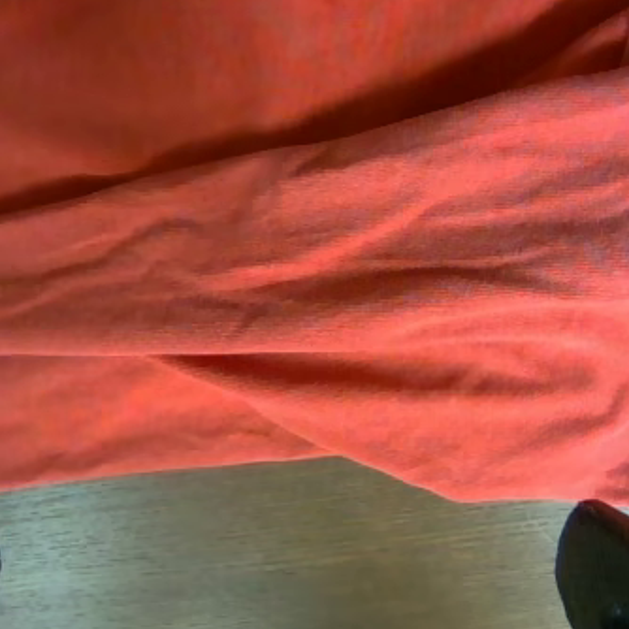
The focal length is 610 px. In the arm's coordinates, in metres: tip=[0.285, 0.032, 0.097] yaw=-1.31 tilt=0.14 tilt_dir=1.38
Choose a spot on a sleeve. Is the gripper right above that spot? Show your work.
Sleeve: pixel (530, 345)
Going straight down, the gripper lands at: (321, 295)
Offset right in the image ≈ 0.066 m
Offset up in the image ≈ -0.013 m
Image right, in the arm's axes = (cos(yaw), sin(yaw)) = (cos(-1.31), sin(-1.31)) = (0.258, -0.966)
Image up, in the arm's axes = (-sin(yaw), cos(yaw)) = (0.966, 0.258)
Move = offset right * image right + offset up * image up = 0.066 * (0.258, -0.966) + (-0.013) * (0.966, 0.258) = (0.004, -0.067) m
Target = tip + move = (0.285, 0.032) + (0.004, -0.067) = (0.289, -0.035) m
Distance to move = sqrt(0.004^2 + (-0.067)^2) = 0.067 m
Lined up (within 0.02 m)? 0.067 >= 0.02, so no
